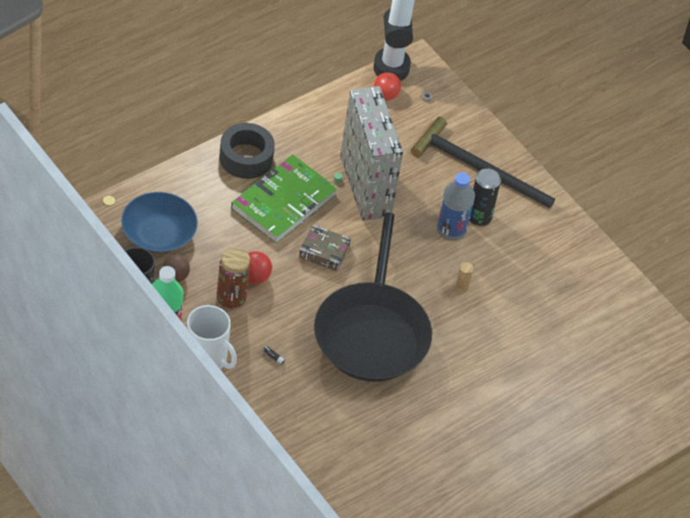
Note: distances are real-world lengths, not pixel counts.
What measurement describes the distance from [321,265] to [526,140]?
5.008ft

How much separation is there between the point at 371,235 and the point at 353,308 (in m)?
0.201

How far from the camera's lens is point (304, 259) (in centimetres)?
523.8

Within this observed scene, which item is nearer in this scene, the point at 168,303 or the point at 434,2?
the point at 168,303

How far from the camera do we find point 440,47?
6.801m

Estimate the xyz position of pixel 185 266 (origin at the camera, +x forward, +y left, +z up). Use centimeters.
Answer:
(513.9, 32.3, -1.5)

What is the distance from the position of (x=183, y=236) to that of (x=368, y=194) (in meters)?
0.393

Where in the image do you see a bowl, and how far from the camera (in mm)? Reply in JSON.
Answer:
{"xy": [159, 221], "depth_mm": 5259}

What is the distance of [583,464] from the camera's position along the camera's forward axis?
196.77 inches

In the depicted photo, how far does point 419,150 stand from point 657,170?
135.9 centimetres

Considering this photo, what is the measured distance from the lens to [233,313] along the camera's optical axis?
5.137m

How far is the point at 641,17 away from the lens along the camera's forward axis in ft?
22.783

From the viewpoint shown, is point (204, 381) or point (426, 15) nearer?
point (204, 381)

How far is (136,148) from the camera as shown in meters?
6.482

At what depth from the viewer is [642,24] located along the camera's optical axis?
6.929 metres

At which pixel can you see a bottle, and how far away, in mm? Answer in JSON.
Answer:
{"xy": [455, 209], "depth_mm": 5228}

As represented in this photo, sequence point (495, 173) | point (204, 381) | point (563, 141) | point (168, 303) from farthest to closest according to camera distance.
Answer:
point (563, 141)
point (495, 173)
point (168, 303)
point (204, 381)

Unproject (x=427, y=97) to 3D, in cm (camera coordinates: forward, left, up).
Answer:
(554.8, -18.0, 35.2)

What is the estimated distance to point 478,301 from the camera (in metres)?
5.218
